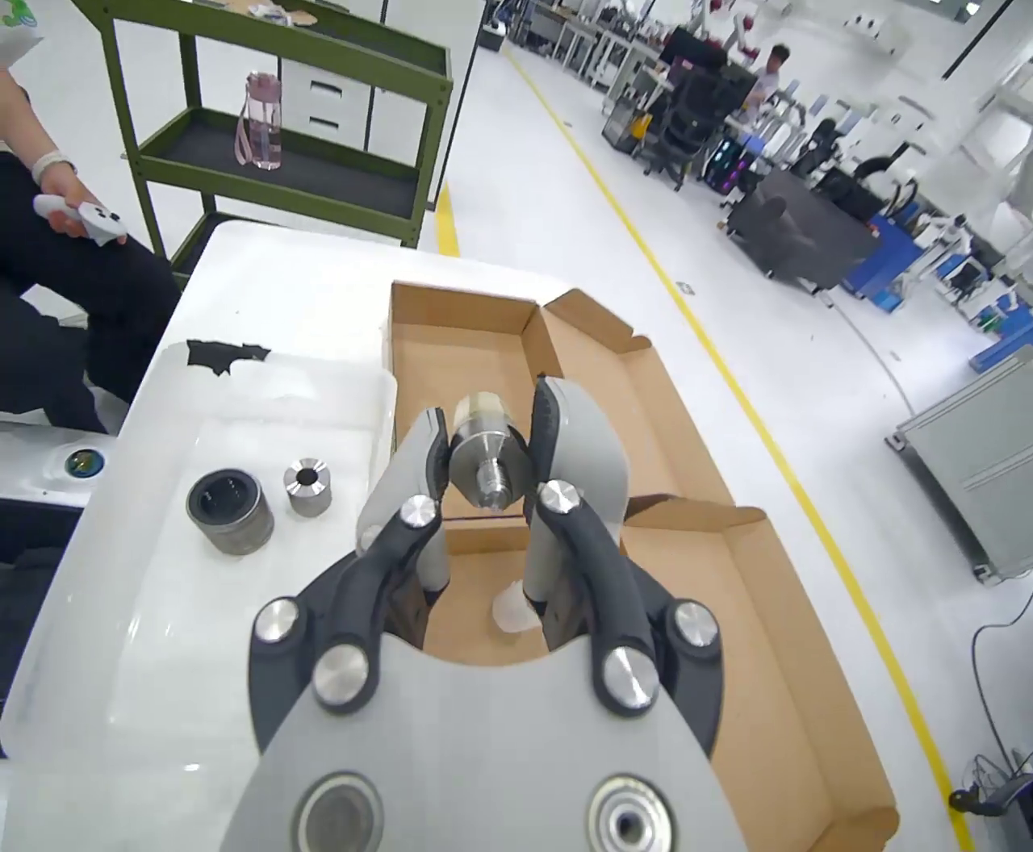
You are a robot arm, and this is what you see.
gripper aperture needed for the pink bottle near <261, 120>? Round it.
10cm.
What's the depth of the pink bottle near <261, 120> in this frame? Round it.
91cm.
What is the true length of the pink bottle near <261, 120>, not its size in pixels? Round it.
21cm.
Quick check: how far is the pink bottle near <261, 120> from the green shelf near <324, 39>? Round it.
38cm.
